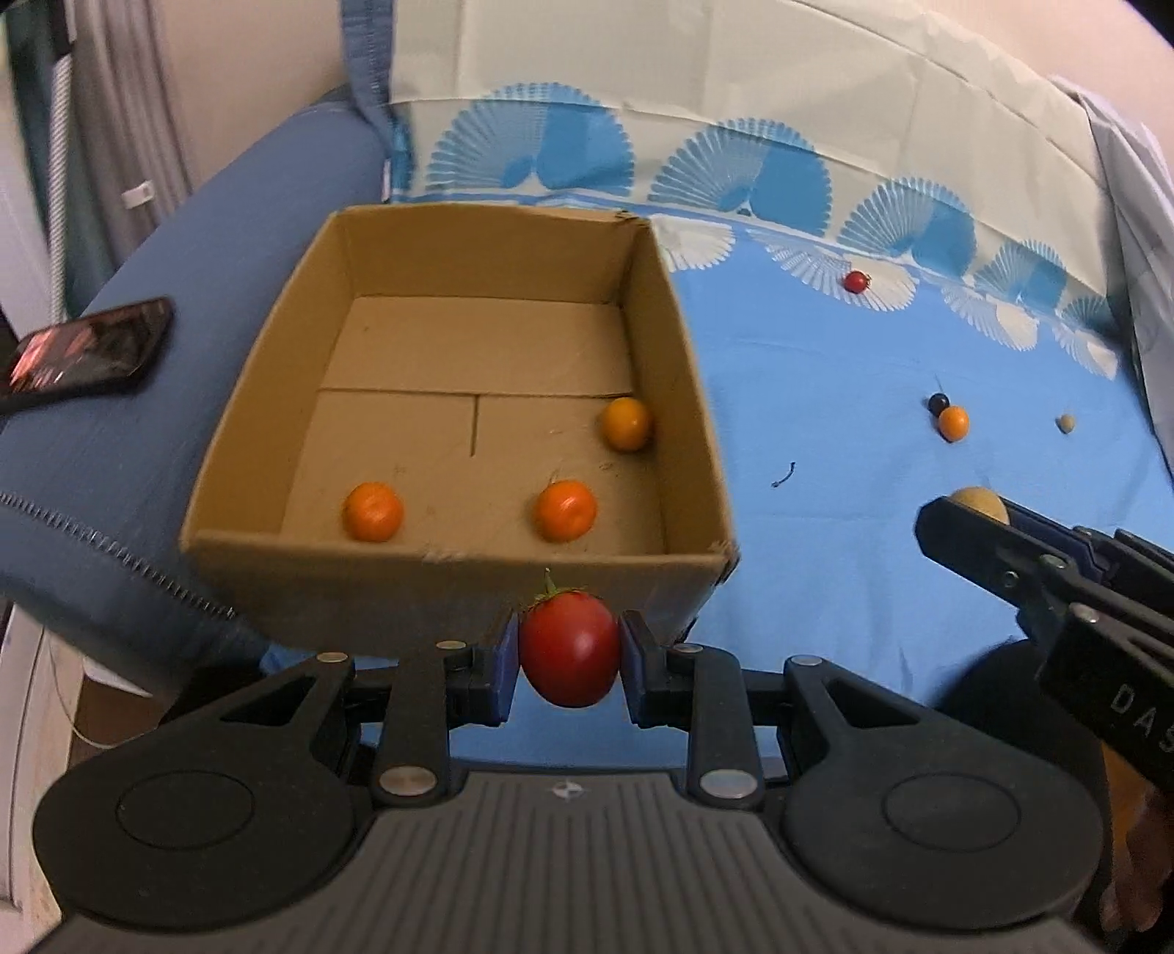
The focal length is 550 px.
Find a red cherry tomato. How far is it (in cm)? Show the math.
Pixel: (569, 641)
Opposite edges: (570, 591), (570, 707)
Apparent size = 707 − 591 = 116 px
Real size ≈ 3.0 cm
Depth = focal length × real size ÷ apparent size = 550 × 3.0 ÷ 116 = 14.2 cm
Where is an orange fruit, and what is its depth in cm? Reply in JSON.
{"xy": [373, 511], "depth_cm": 32.6}
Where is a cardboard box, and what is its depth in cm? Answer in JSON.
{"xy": [438, 352], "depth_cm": 45.6}
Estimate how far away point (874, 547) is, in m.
0.41
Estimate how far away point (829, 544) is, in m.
0.41
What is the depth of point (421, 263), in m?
0.47
